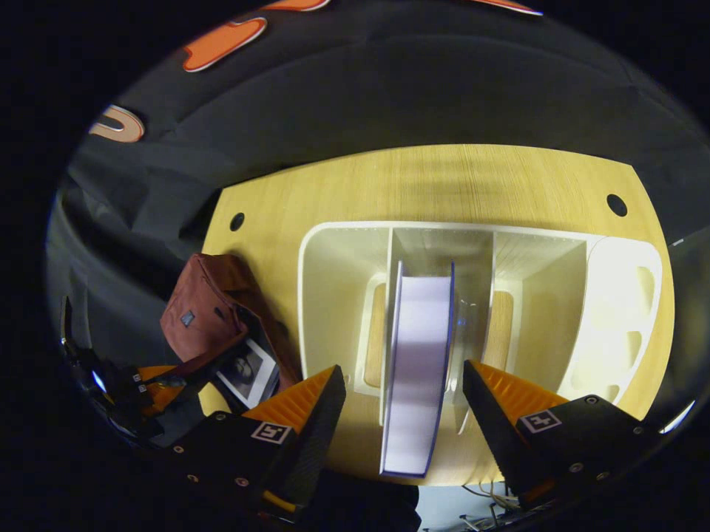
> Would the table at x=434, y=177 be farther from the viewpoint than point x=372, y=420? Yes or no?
yes
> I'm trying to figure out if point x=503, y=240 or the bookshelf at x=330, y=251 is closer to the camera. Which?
point x=503, y=240
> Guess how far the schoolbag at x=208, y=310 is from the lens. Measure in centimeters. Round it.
about 40 centimeters
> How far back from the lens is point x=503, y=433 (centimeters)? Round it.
about 6 centimeters
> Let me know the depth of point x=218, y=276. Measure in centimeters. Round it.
about 40 centimeters
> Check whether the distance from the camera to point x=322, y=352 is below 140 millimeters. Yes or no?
no
